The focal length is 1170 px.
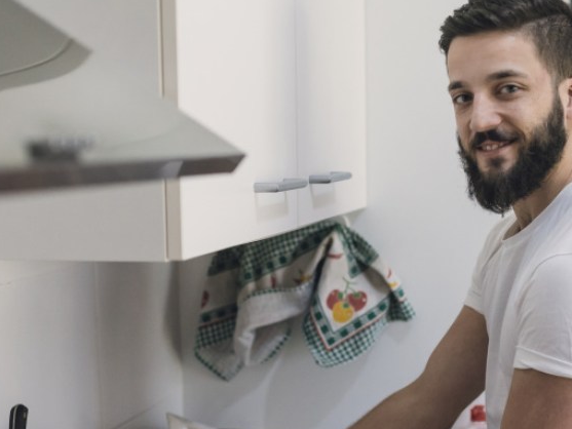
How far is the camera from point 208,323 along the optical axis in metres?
2.05

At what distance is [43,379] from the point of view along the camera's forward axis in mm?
1608

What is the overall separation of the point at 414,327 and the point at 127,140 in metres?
1.43

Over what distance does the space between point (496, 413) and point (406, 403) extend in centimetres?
26

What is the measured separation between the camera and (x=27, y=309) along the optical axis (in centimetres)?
157

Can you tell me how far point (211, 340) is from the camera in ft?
6.72

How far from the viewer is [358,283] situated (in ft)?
6.54

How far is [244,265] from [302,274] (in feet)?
0.33

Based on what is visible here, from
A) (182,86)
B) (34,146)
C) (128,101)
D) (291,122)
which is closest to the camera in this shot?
(34,146)

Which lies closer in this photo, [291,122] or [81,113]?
[81,113]

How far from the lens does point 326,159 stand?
1782 mm

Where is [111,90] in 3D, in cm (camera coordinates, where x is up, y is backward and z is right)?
(7, -72, -10)

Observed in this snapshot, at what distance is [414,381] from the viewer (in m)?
1.84

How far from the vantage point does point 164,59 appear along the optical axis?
1219mm

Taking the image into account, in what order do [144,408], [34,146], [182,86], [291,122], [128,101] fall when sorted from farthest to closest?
1. [144,408]
2. [291,122]
3. [182,86]
4. [128,101]
5. [34,146]

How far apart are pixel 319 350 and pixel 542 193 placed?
603mm

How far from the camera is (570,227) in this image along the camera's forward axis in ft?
4.55

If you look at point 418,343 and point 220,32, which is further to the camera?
point 418,343

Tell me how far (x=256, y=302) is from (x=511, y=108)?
0.64m

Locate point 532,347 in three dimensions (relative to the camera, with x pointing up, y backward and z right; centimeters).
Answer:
(-15, -130, 28)

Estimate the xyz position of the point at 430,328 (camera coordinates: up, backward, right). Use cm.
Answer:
(-20, -204, 25)

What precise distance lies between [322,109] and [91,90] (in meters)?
1.07

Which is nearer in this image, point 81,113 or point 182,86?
point 81,113
